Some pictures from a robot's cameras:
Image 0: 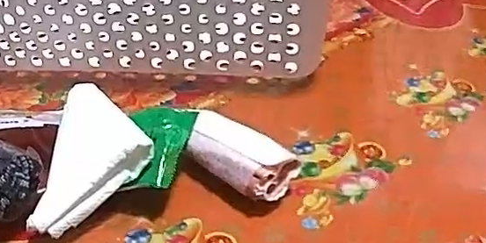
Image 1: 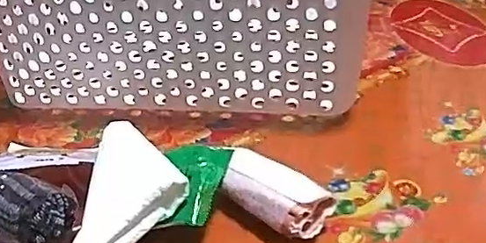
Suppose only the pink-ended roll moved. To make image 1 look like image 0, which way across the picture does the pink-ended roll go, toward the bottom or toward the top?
toward the top
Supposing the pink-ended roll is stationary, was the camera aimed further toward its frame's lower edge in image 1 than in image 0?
no
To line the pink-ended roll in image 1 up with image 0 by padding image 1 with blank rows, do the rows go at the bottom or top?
bottom
